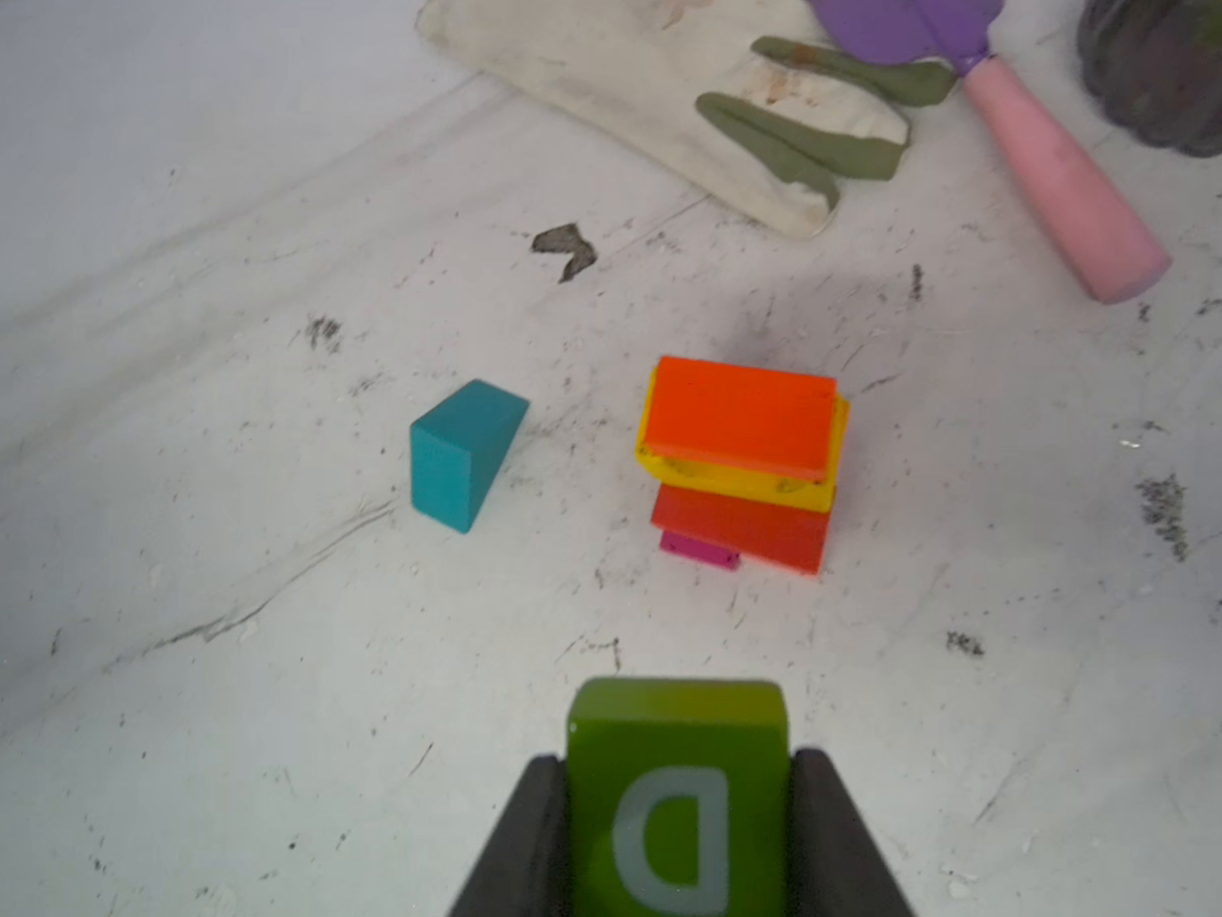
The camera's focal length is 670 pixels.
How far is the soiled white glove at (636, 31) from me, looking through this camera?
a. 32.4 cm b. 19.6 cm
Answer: a
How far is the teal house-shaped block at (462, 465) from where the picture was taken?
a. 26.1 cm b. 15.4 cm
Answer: a
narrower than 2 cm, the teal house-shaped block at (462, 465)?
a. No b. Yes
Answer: a
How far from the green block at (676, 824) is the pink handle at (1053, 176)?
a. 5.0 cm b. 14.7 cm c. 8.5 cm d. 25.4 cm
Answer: d
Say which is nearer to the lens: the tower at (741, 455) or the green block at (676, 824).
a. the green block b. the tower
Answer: a
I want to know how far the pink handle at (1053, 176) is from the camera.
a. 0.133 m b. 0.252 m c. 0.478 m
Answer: b
